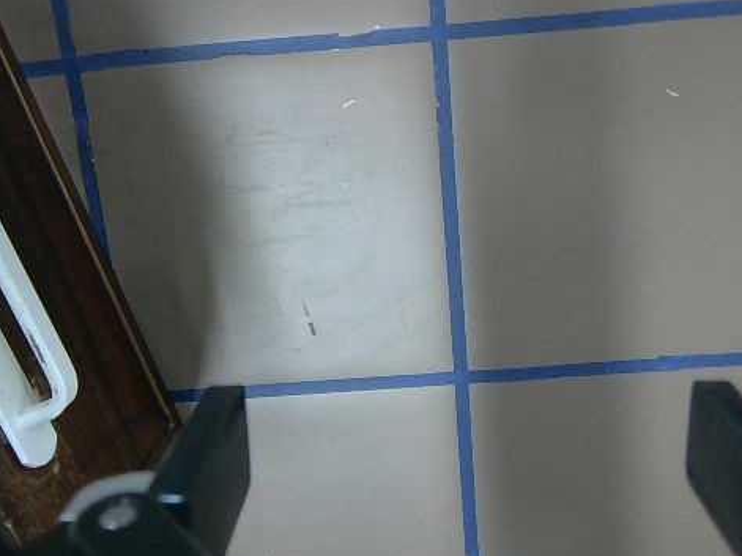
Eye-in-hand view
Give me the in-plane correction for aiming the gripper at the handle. Left: 20.0 centimetres, then down: 9.4 centimetres
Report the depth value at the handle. 34.9 centimetres
